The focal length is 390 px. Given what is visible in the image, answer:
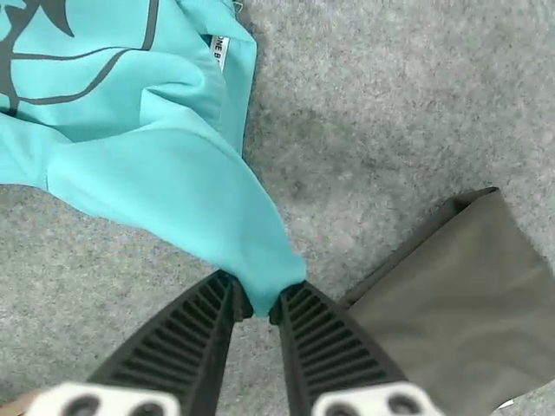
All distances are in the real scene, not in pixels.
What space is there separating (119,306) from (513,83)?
304 mm

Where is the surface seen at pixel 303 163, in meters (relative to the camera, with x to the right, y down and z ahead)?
(0.011, -0.030, 0.257)

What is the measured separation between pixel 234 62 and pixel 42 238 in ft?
0.529

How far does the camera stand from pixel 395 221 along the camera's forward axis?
274 millimetres

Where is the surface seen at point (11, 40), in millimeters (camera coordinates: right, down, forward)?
(-145, -89, 205)

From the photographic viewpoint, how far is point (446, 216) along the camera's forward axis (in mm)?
271

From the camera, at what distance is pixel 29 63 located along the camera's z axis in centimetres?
20.8

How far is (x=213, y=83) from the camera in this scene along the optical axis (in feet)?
0.682

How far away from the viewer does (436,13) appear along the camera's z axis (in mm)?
249

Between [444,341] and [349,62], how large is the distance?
0.204 meters

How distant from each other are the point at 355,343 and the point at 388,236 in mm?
189

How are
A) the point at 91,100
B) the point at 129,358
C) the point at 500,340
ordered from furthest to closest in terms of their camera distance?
1. the point at 500,340
2. the point at 91,100
3. the point at 129,358

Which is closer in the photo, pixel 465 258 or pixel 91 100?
pixel 91 100

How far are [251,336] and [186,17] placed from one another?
210 mm

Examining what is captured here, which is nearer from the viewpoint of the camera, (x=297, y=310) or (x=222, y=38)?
(x=297, y=310)

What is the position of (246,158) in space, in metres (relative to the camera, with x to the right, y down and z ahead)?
(-0.025, -0.033, 0.251)

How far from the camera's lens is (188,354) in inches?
3.53

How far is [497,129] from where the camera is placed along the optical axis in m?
0.271

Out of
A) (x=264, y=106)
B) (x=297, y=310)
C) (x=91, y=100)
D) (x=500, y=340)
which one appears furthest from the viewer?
(x=500, y=340)

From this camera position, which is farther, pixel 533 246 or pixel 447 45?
pixel 533 246

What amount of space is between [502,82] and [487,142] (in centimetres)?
4.0

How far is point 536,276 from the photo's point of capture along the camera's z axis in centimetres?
27.8

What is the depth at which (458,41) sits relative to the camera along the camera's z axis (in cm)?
25.4
